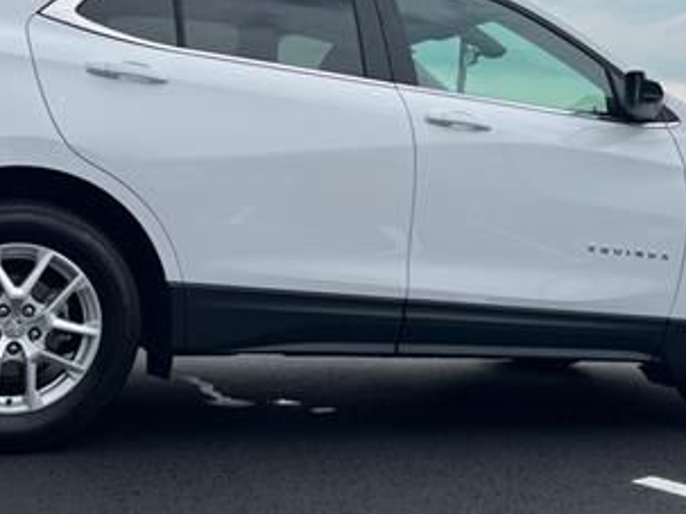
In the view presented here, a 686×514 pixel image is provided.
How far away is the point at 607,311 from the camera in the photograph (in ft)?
16.8

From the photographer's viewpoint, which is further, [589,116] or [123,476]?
[589,116]

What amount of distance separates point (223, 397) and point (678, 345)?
195 cm

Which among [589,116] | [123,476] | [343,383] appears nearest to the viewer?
[123,476]

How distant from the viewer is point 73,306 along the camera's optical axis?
444 cm

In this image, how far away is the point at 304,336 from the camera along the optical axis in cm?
467

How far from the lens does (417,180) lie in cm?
477

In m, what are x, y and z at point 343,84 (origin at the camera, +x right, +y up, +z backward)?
(0.00, 0.64, -4.77)

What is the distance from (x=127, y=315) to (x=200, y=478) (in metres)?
0.60

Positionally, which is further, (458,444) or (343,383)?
(343,383)

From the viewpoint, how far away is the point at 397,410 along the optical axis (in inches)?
223

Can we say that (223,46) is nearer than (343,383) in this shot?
Yes

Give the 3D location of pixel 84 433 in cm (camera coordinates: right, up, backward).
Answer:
(-95, -65, -478)

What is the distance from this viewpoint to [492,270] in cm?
491

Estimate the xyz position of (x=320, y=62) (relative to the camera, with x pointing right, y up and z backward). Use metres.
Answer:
(-0.09, 0.73, -4.82)

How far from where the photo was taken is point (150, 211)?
4.47 m

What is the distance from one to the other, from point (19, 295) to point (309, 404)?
5.70 ft

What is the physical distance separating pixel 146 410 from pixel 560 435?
170 cm

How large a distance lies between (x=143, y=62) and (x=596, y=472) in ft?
7.18

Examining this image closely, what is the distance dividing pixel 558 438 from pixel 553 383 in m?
1.35

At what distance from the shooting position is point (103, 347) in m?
4.42

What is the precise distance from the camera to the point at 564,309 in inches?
198

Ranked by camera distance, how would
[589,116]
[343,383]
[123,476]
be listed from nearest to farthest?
[123,476]
[589,116]
[343,383]
